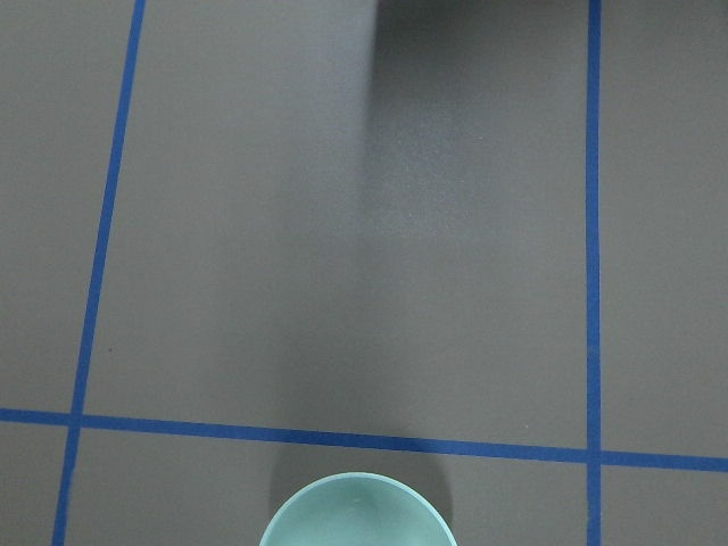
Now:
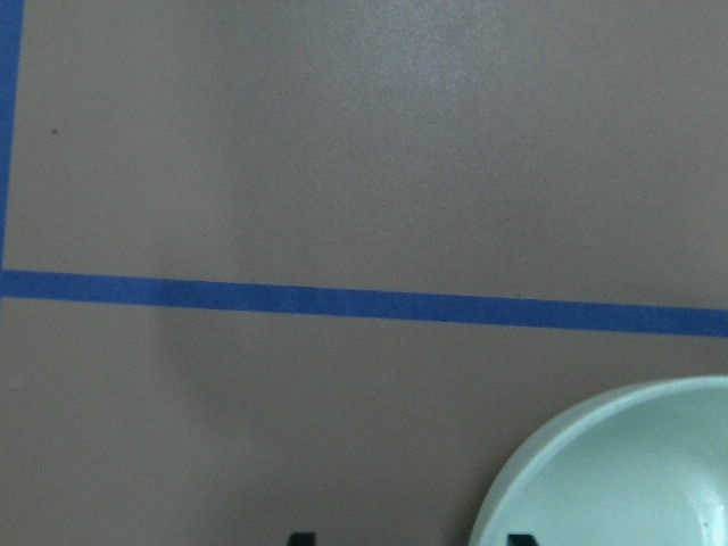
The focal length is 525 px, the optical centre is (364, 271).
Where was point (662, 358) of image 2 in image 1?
[385, 461]
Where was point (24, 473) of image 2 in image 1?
[85, 513]
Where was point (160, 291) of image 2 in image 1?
[153, 425]
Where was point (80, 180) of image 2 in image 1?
[120, 372]
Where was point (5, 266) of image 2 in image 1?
[83, 412]
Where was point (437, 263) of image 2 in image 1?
[280, 413]
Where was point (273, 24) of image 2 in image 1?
[210, 300]
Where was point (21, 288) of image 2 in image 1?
[90, 423]
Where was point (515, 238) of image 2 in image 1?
[317, 401]
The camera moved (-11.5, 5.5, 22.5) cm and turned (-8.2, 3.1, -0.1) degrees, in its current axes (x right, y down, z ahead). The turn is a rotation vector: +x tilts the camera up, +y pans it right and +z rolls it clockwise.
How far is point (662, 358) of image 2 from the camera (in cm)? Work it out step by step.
Match in image 1: (385, 461)
Lens distortion: small
With the camera's turn undone = (385, 461) rotated by (8.2, -3.1, 0.1) degrees = (356, 380)
Parallax in x = 356 - 662 = -306 px
Pixels from centre = 356 - 364 = -8 px
Depth = (focal length * move right - pixels from centre * move ahead) / parallax = (525 * (-11.5) - (-8) * 22.5) / (-306) = (-6037.5 - (-180)) / (-306) = -5857.5 / (-306) = 19.1 cm
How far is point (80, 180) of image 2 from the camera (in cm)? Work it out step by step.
Match in image 1: (120, 372)
Lens distortion: small
With the camera's turn undone = (120, 372) rotated by (8.2, -3.1, 0.1) degrees = (89, 297)
Parallax in y = 297 - 180 = 117 px
Pixels from centre = 297 - 271 = 26 px
Depth = (focal length * move down - pixels from centre * move ahead) / parallax = (525 * 5.5 - 26 * 22.5) / 117 = (2887.5 - 585) / 117 = 2302.5 / 117 = 19.7 cm
